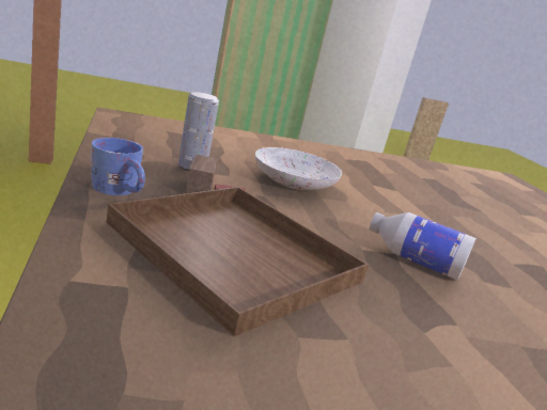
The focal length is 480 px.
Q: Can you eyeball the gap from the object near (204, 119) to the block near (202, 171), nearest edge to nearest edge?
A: approximately 1.3 inches
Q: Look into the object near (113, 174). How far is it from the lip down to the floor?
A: approximately 2.5 inches
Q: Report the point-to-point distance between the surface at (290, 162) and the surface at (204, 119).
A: approximately 9.0 inches
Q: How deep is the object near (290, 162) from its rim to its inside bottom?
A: approximately 1.5 inches
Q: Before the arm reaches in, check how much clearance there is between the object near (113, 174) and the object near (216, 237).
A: approximately 1.2 inches
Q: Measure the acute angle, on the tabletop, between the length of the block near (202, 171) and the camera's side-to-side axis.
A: approximately 88 deg
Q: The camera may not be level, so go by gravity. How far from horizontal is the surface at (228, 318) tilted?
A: approximately 90 deg
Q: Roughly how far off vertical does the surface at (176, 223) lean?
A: approximately 90 deg
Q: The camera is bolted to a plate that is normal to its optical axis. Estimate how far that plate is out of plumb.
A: approximately 22 deg
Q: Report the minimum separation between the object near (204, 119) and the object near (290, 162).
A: approximately 3.3 inches
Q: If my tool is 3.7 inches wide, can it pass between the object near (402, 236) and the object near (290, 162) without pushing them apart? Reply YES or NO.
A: YES
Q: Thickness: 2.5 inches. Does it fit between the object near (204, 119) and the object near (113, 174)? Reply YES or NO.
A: YES
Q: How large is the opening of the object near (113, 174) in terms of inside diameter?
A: approximately 2.6 inches
